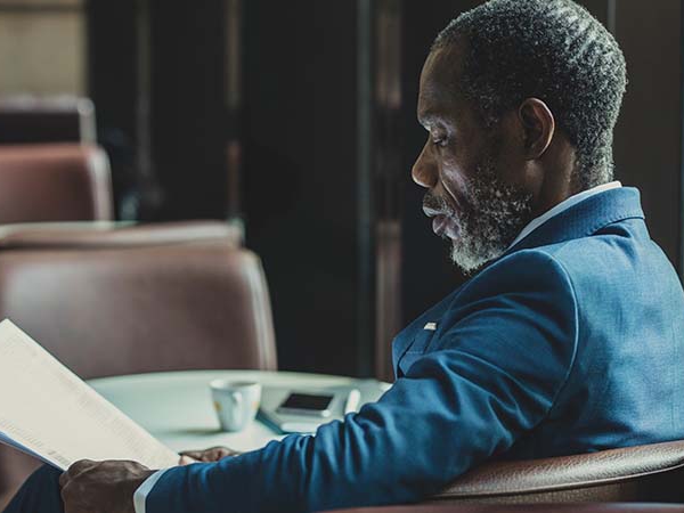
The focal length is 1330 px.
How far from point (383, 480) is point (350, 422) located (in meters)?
0.06

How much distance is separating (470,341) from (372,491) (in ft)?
0.55

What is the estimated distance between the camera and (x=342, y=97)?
3957 mm

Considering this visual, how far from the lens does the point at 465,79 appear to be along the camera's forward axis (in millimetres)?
1390

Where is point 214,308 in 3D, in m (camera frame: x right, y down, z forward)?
(-0.25, 0.10, 2.62)

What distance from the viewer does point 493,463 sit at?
4.19 ft

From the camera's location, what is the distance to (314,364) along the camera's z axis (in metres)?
4.23

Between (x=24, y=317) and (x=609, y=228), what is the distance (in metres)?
1.41

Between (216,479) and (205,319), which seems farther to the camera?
(205,319)

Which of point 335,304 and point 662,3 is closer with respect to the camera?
point 662,3

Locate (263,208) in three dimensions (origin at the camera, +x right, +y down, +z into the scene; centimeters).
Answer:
(-25, -15, 425)

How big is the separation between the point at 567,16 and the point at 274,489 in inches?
22.3

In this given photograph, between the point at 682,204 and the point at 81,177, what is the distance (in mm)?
2804

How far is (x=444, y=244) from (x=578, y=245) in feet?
2.92

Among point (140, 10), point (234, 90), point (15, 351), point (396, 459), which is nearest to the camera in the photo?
point (396, 459)

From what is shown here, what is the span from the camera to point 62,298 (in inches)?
99.2

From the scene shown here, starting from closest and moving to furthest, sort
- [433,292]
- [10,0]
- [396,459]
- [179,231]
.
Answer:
1. [396,459]
2. [433,292]
3. [179,231]
4. [10,0]

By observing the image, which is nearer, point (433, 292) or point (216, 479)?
point (216, 479)

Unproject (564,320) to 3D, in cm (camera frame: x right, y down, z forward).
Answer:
(21, 6, 126)

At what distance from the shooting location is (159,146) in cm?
661

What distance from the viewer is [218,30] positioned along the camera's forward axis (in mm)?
5886

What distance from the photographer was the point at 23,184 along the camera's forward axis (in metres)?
4.32

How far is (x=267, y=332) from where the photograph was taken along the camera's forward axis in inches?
105
